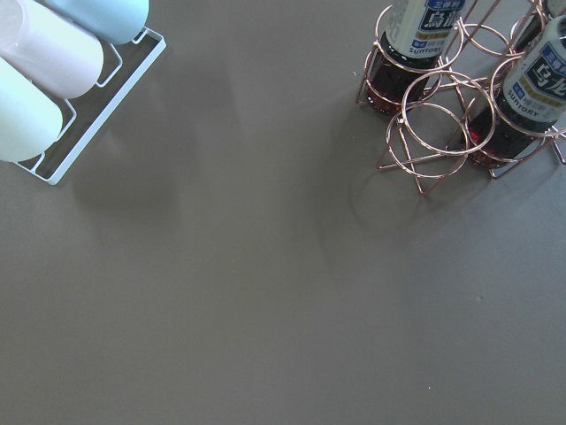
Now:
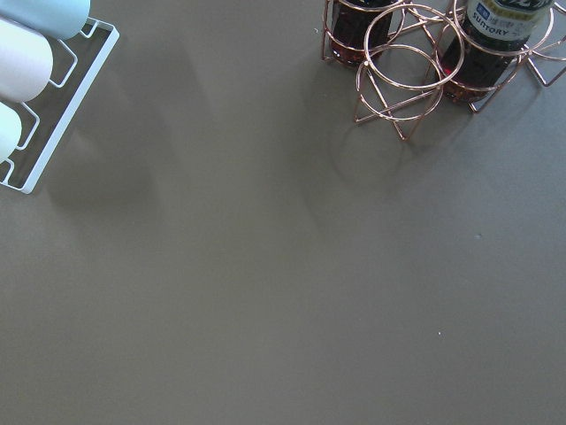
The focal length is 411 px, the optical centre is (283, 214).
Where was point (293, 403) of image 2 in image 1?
out of view
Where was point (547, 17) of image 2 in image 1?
out of view
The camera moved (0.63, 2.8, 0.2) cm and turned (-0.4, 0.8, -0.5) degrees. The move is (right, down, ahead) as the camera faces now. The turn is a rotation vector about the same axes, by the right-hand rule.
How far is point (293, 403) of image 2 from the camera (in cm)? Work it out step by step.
Match in image 1: out of view, so can't triangulate
Depth by eye ≈ 39.3 cm
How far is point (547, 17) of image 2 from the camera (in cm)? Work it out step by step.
Match in image 1: out of view, so can't triangulate
Depth by eye ≈ 49.0 cm
